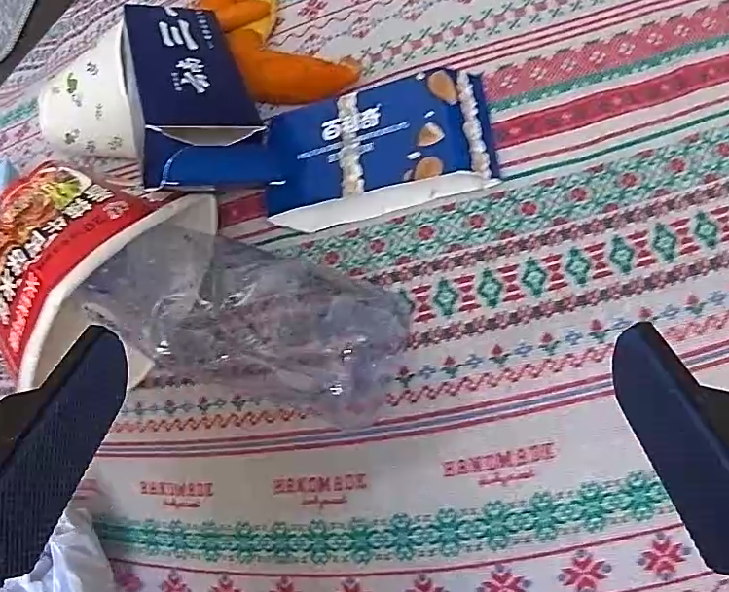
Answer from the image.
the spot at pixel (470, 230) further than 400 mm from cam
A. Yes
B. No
B. No
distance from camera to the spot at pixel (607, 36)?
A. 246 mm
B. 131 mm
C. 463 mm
A. 246 mm
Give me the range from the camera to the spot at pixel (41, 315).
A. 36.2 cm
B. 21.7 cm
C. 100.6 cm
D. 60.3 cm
B. 21.7 cm
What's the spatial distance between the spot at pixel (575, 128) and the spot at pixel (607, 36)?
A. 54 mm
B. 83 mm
A. 54 mm
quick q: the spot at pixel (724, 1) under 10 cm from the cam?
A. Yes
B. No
B. No
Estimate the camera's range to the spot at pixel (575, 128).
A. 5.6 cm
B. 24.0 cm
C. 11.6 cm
B. 24.0 cm
